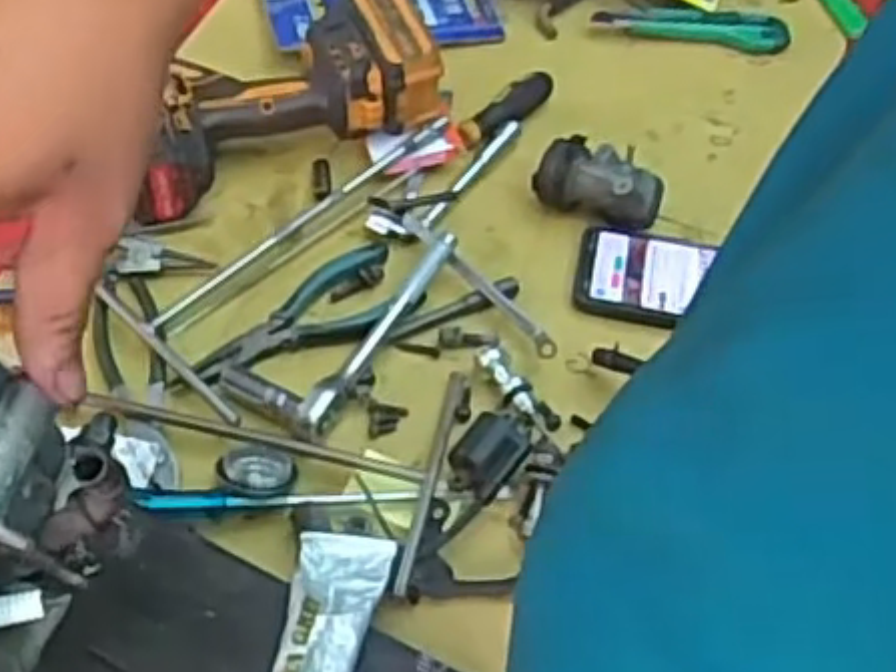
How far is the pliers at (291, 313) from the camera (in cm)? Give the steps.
Edge pixels: (201, 378), (389, 247)
Physical size across the line of sight ≈ 16.3 cm
Size in the image = √((389 - 201)² + (378 - 247)²) = 229 px
Focal length ≈ 1200 px
Depth = focal length · physical size / size in the image = 1200 · 16.3 / 229 = 85.4 cm
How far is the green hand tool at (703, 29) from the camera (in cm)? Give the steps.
Edge pixels: (596, 11), (791, 39)
Physical size across the line of sight ≈ 17.4 cm
Size in the image = √((791 - 596)² + (39 - 11)²) = 197 px
Depth = focal length · physical size / size in the image = 1200 · 17.4 / 197 = 106.0 cm
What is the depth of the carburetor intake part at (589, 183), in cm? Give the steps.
Edge pixels: (536, 166), (661, 207)
Physical size across the line of sight ≈ 10.2 cm
Size in the image = √((661 - 536)² + (207 - 166)²) = 132 px
Depth = focal length · physical size / size in the image = 1200 · 10.2 / 132 = 92.7 cm
